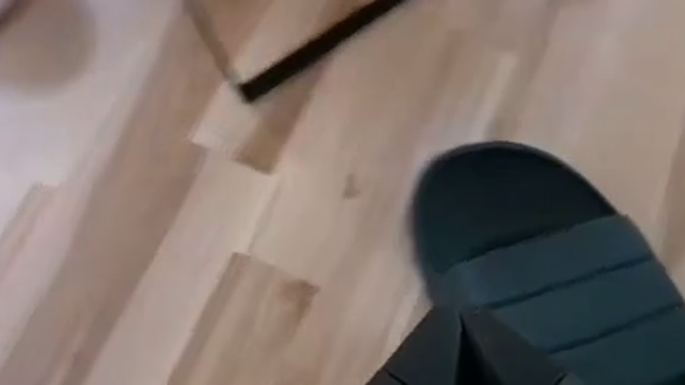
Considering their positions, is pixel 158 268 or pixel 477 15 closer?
pixel 158 268

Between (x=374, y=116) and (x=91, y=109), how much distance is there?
13.9cm

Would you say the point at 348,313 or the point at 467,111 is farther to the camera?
the point at 467,111

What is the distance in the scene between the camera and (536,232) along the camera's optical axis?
0.702ft

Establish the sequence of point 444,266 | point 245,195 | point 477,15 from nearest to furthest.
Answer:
1. point 444,266
2. point 245,195
3. point 477,15

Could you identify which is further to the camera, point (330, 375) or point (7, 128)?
point (7, 128)

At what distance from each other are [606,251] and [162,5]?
251 millimetres

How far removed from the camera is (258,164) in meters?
0.27

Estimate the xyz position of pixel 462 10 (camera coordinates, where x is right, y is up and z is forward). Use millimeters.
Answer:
(65, 98, 292)

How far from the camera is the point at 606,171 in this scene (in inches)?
10.15

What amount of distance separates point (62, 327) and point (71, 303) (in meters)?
0.01

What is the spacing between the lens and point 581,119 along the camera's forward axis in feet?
0.88

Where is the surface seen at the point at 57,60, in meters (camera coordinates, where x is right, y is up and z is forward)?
(-0.141, 0.065, 0.295)

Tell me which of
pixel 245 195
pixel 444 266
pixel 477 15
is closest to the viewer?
pixel 444 266

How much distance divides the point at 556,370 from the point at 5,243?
0.877 feet

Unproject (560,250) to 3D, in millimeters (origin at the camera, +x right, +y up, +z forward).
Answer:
(85, -22, 199)

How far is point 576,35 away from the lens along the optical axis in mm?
283

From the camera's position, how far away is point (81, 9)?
304mm

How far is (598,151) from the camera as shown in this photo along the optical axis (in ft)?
0.86

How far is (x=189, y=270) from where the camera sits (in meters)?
0.26

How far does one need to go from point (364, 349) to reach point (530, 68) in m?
0.17

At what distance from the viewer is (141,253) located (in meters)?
0.26

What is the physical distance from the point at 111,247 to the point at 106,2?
0.13 metres
